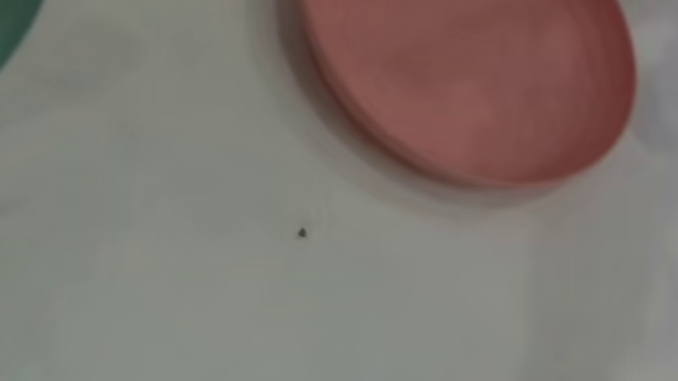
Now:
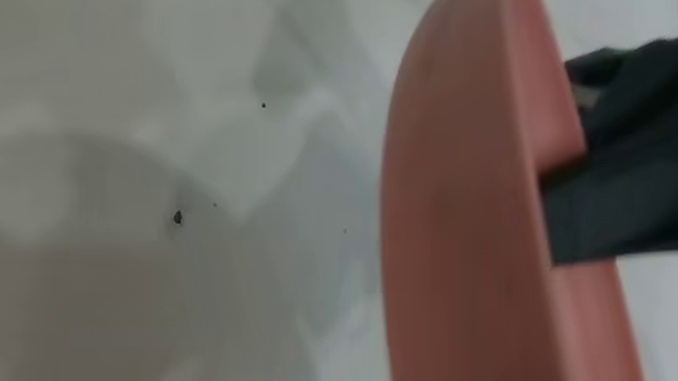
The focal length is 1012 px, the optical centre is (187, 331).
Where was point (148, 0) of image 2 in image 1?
[265, 108]
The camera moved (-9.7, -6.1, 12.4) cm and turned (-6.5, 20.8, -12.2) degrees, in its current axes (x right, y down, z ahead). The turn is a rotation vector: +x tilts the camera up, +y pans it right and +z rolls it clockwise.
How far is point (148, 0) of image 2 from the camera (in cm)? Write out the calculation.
In image 1: (265, 108)
Lens distortion: small
Corrected for the turn = (265, 108) rotated by (6.5, -20.8, 12.2) degrees = (-49, -43)
Parallax in x = -49 - 148 = -197 px
Pixels from centre = -49 - 187 = -236 px
Depth = (focal length * move right - pixels from centre * move ahead) / parallax = (1012 * (-9.7) - (-236) * 12.4) / (-197) = (-9816.4 - (-2926.4)) / (-197) = -6890 / (-197) = 35.0 cm
